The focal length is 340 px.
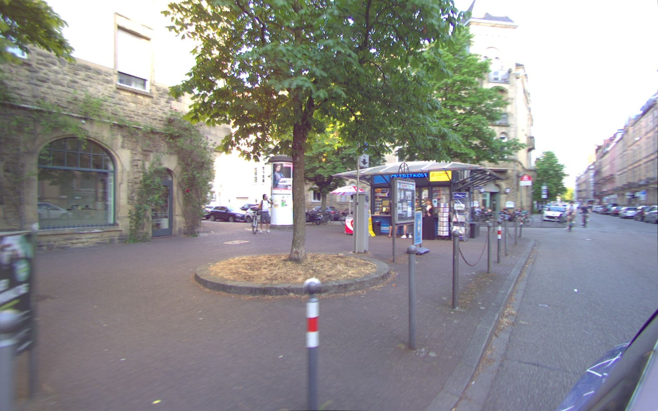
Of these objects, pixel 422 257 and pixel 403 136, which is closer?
pixel 403 136

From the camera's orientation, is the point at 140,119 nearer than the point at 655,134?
Yes

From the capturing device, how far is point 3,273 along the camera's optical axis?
6.98 m

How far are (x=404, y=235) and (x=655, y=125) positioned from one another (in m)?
62.1

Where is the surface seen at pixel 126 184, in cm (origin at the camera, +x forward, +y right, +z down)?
(1208, -704, -57)

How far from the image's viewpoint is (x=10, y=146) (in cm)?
938

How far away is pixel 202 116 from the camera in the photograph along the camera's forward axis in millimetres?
7065

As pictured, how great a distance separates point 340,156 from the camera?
23.5m

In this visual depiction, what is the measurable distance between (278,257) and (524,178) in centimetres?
3000

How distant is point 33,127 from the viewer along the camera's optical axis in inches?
384

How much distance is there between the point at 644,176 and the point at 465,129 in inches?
2115

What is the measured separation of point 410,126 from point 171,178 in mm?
10634

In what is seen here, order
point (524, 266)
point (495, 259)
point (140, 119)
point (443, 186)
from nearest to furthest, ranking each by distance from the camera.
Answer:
point (524, 266)
point (495, 259)
point (140, 119)
point (443, 186)

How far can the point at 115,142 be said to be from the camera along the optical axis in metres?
11.8

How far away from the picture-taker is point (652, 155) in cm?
5239

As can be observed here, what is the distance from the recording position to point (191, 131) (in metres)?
13.2

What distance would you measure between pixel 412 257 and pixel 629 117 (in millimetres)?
84592

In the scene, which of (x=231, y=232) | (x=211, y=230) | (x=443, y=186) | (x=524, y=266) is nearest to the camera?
(x=524, y=266)

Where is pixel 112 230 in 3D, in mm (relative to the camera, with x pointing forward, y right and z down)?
(11636, -7268, 942)

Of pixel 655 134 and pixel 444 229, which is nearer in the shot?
pixel 444 229

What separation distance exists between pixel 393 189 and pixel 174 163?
30.8 ft

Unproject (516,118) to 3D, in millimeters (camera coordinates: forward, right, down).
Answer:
(30557, 17212, -7164)

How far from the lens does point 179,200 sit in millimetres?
13786
